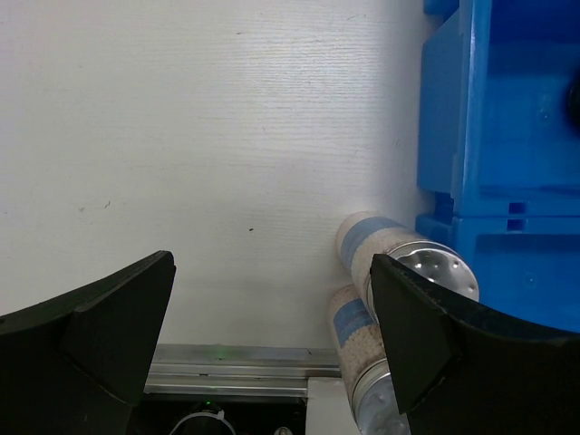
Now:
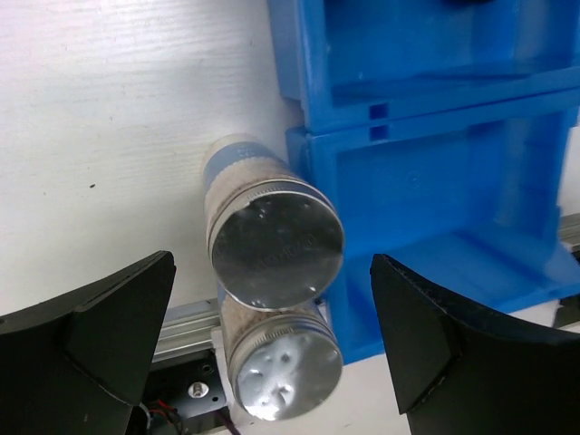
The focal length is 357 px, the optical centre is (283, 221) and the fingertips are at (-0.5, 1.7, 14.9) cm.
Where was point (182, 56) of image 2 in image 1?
[342, 146]
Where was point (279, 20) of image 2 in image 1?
[426, 129]
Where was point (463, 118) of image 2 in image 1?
out of view
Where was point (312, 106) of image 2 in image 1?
[463, 195]
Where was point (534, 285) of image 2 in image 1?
out of view
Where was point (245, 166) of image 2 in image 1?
[395, 231]
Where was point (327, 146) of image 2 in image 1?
[471, 228]
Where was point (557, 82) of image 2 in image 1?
out of view
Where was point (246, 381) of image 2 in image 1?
[369, 405]
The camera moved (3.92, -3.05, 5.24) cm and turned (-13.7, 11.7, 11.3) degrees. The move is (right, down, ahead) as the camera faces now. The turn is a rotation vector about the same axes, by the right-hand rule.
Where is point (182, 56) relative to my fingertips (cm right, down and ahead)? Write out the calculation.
In image 1: (342, 146)
Lens distortion: small
With the camera's turn undone = (342, 146) rotated by (13.7, -11.7, -11.3) degrees = (245, 48)
Shift in x = 245 − 182 = 63 px
Pixels from centre = 245 − 283 = -38 px
Depth = (focal length × move right − pixels from centre × move ahead) / shift = (357 × 3.92 − (-38) × 5.24) / 63 = (1399.44 − (-199.12)) / 63 = 1598.56 / 63 = 25.4 cm
Right of the camera = (x − centre x) × depth / focal length = (182 − 283) × 25.4 / 357 = -7.2 cm
Down from the camera = (y − centre y) × depth / focal length = (56 − 221) × 25.4 / 357 = -11.7 cm
Offset = (right, down, depth) − fingertips = (-7.2, -11.7, 25.4) − (-0.5, 1.7, 14.9) = (-6.7, -13.4, 10.5) cm
Between the fingers? no
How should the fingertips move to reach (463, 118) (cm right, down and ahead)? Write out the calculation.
In image 1: out of view, so can't triangulate
Estimated depth ≈ 19.1 cm
Right of the camera ≈ 9.8 cm
Down from the camera ≈ -5.6 cm
Offset = (right, down, depth) − fingertips = (9.8, -5.6, 19.1) − (-0.5, 1.7, 14.9) = (10.3, -7.3, 4.2) cm
Between the fingers? no
